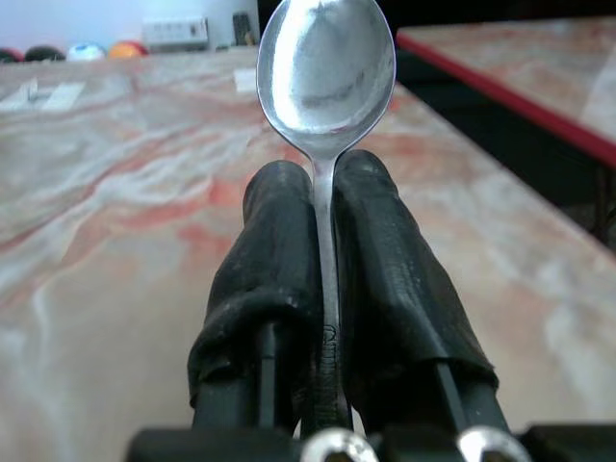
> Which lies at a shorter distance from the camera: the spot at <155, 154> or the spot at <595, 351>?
spot at <595, 351>
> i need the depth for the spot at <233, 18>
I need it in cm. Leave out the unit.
94.1
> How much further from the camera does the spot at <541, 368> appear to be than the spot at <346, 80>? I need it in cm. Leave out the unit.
6.8
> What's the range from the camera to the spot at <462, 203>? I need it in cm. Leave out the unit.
29.8
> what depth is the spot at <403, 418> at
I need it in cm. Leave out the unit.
7.6
